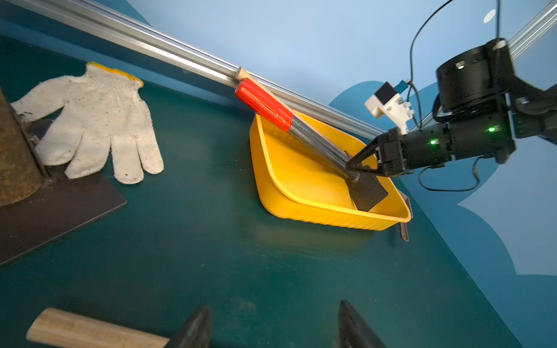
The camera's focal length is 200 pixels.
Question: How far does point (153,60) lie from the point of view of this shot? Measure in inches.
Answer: 14 in

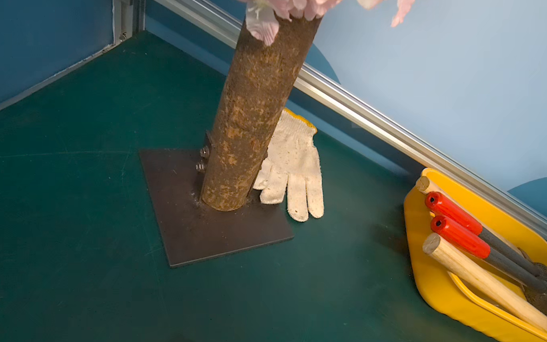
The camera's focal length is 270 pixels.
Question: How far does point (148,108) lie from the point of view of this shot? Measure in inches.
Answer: 15 in

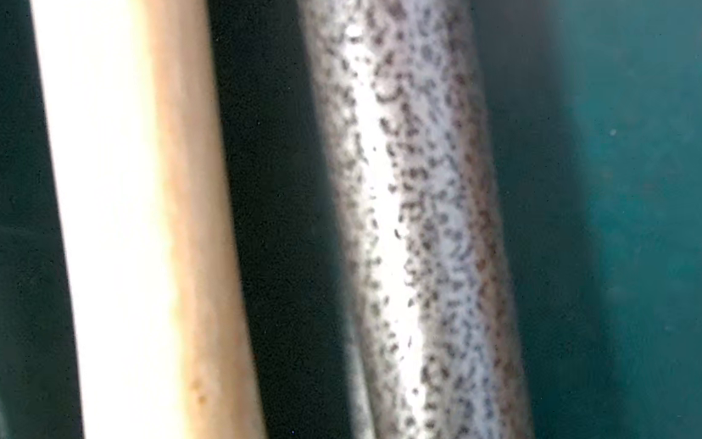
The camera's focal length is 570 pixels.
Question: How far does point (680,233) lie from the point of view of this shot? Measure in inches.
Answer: 3 in

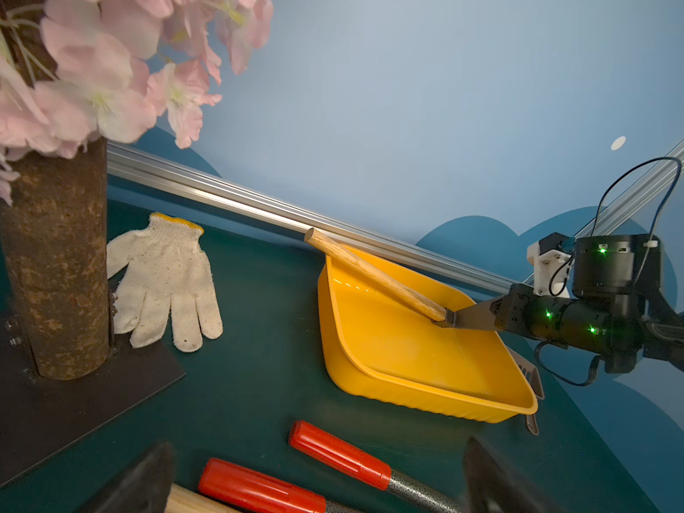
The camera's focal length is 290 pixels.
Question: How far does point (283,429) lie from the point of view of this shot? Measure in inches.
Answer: 11 in

